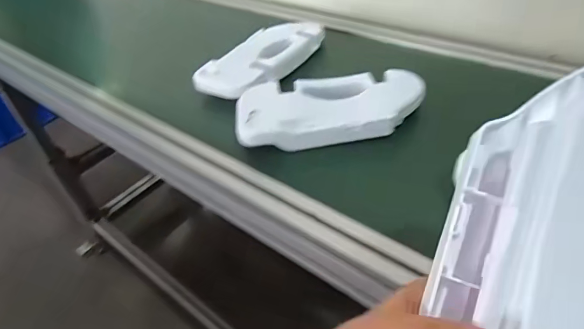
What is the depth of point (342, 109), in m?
0.559
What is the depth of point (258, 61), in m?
0.705
